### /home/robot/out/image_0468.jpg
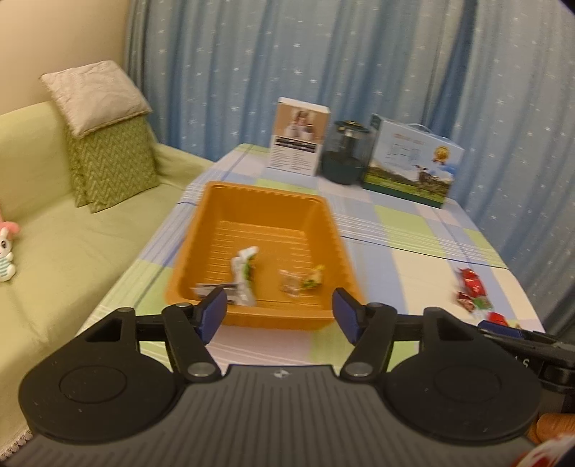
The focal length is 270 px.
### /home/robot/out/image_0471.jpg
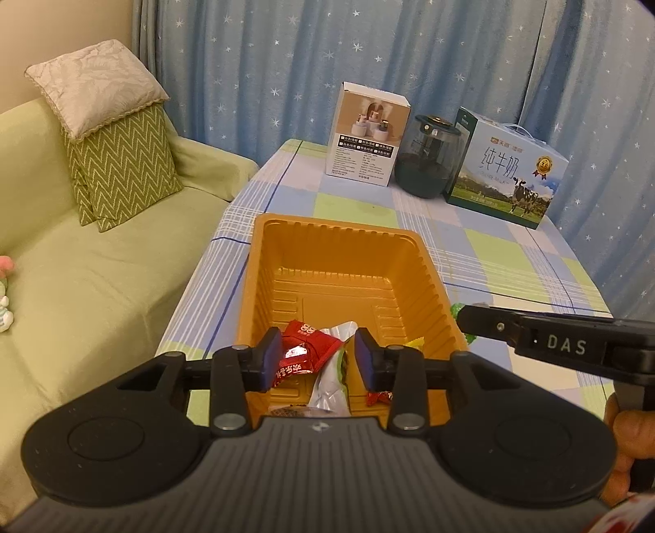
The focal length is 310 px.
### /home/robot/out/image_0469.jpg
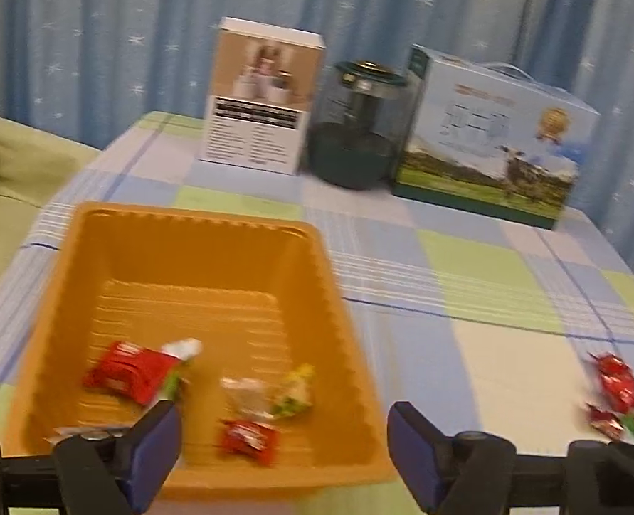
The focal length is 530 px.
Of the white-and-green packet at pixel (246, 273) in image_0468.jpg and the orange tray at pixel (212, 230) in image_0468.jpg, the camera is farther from the orange tray.
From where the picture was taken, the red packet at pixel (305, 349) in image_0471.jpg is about 26.8 cm away.
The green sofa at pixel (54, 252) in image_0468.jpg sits 69.3 cm from the camera.
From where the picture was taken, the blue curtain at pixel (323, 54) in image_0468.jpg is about 82.9 cm away.
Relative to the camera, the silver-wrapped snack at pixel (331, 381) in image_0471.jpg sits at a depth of 25.1 cm.
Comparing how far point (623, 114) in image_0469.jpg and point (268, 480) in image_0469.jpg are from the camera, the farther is point (623, 114) in image_0469.jpg.
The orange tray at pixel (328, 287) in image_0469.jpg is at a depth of 40.5 cm.
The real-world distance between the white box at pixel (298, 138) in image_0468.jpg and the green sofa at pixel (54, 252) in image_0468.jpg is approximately 90.1 cm.
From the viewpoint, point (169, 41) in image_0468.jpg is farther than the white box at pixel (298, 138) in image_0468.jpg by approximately 35.8 cm.
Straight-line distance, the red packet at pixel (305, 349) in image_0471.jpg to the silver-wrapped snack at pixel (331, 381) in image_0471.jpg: 3.8 cm.
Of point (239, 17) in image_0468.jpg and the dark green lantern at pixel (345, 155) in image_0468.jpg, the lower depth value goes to the dark green lantern at pixel (345, 155) in image_0468.jpg.
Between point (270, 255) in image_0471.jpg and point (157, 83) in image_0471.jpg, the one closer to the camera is point (270, 255) in image_0471.jpg.
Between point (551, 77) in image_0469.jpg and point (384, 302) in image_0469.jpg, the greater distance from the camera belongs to point (551, 77) in image_0469.jpg.
